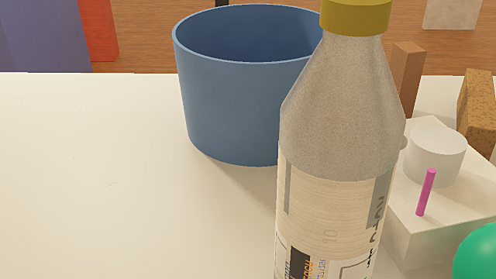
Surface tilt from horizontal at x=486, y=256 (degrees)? 50
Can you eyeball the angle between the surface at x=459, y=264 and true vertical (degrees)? 11
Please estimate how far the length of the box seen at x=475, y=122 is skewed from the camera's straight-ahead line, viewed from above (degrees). 22
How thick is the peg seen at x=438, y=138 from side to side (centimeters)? 3.9
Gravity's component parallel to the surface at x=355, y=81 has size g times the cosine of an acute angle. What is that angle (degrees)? 25
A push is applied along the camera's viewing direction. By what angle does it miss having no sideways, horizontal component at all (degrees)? 56
